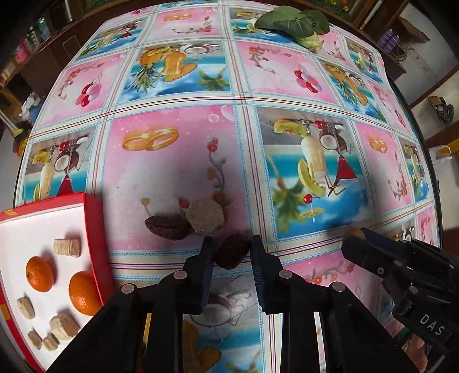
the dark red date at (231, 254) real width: 2 centimeters.
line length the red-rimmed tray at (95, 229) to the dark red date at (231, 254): 11 centimeters.
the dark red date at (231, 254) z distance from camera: 12 centimeters.
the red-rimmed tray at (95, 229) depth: 11 centimeters.
